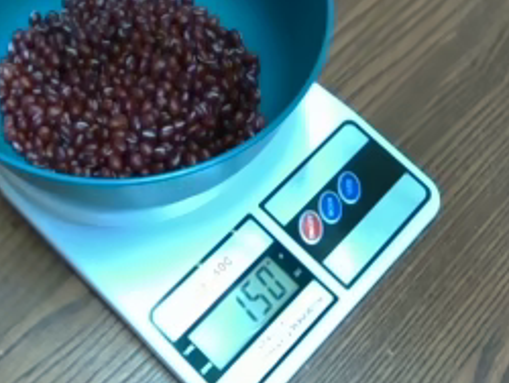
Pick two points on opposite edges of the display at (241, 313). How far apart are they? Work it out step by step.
Physical size ≈ 5.1 cm
Endpoints: (204, 352), (284, 271)
Size in pixels = √((284 - 204)² + (352 - 271)²) = 114 px
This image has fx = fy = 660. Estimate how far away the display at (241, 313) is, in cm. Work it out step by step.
Depth = focal length · physical size / size in pixels = 660 · 5.1 / 114 = 29.5 cm
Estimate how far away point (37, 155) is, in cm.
28.9
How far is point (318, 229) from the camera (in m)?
0.309
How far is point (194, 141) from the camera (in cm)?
28.6
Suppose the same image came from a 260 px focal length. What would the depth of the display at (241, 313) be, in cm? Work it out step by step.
Depth = focal length · physical size / size in pixels = 260 · 5.1 / 114 = 11.6 cm
